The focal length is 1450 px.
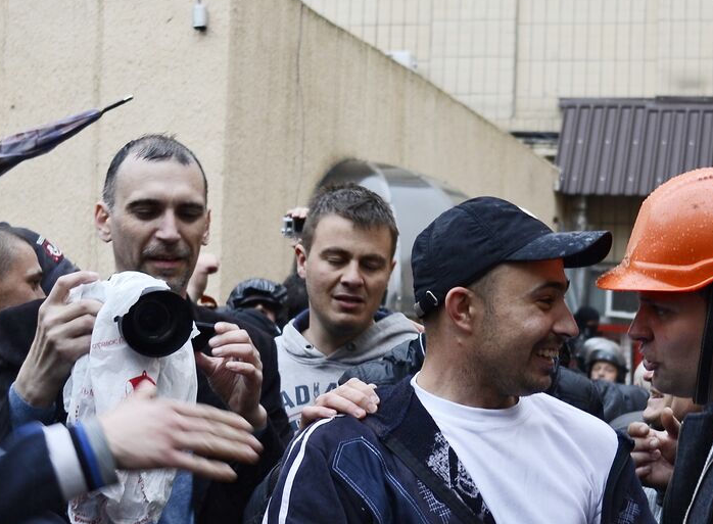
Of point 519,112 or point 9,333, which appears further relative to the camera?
point 519,112

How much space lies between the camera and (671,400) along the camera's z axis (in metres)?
4.50

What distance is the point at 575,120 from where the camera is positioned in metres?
20.0

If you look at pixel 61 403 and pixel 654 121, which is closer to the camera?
pixel 61 403

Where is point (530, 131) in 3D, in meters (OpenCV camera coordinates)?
(2.41, -1.81, 20.27)

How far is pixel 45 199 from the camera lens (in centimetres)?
925

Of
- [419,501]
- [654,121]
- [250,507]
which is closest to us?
[419,501]

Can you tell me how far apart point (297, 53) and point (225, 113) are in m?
1.34

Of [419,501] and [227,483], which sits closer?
[419,501]

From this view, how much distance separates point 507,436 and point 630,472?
36 cm

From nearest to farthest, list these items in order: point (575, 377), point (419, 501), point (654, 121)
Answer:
point (419, 501) < point (575, 377) < point (654, 121)

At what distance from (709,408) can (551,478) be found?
1.73 ft

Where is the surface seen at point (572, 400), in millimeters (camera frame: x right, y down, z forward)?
(826, 532, 5535)

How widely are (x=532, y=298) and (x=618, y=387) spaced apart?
11.4ft

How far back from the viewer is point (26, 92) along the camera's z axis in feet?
30.6

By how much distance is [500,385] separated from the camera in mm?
3450

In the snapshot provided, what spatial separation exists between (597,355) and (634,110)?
9.43 metres

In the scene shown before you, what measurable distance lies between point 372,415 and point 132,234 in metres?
1.20

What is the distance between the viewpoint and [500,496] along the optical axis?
130 inches

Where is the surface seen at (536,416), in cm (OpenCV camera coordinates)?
(44, 37, 350)

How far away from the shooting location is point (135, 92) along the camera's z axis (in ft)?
29.7

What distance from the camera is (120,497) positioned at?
3.46 m

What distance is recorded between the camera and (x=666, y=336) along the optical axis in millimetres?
3479
